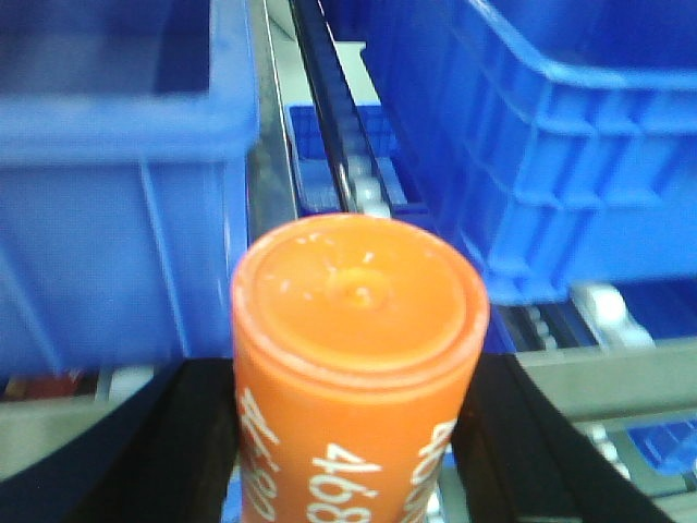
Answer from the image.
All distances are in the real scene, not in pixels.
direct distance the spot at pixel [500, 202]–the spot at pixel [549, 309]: 0.123 m.
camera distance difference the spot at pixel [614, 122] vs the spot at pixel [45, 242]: 0.054 m.
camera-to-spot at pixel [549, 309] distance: 0.407 m.
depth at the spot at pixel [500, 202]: 0.332 m.
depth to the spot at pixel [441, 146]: 0.414 m.
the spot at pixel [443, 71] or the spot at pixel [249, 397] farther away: The spot at pixel [443, 71].
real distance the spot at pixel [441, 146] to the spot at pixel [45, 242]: 0.284 m.
